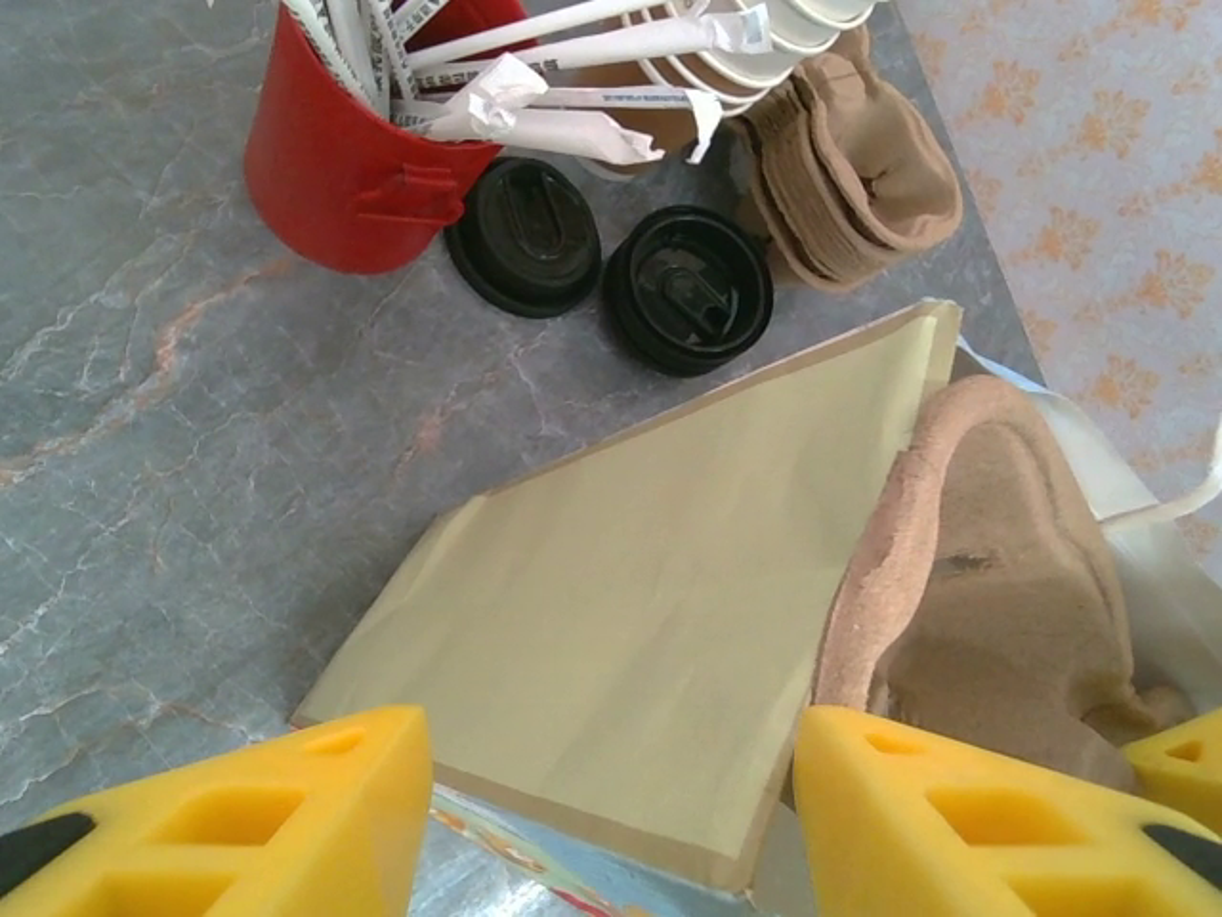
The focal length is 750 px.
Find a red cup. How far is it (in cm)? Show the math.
Location: (354, 191)
Edges: (258, 110), (440, 226)
Size in pixels = √((440 − 258)² + (226 − 110)²) = 216 px
Physical size ≈ 8.2 cm
Distance from the camera = focal length × physical size / size in pixels = 750 × 8.2 / 216 = 28.5 cm
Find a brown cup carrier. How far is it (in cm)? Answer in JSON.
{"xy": [978, 625], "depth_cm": 17.3}
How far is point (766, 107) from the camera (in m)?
0.43
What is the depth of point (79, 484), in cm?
28.1
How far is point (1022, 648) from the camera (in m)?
0.17
